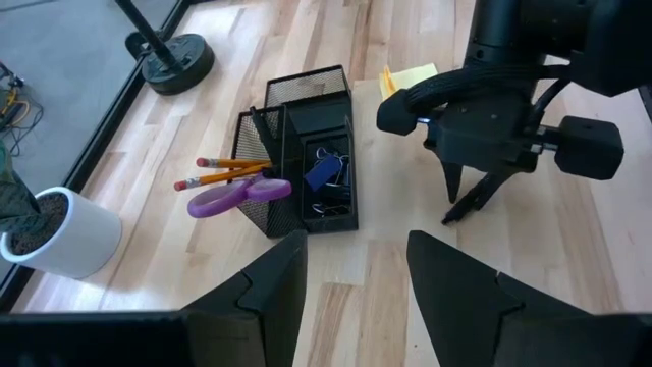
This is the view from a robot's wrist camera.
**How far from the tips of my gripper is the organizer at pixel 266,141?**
26.2 cm.

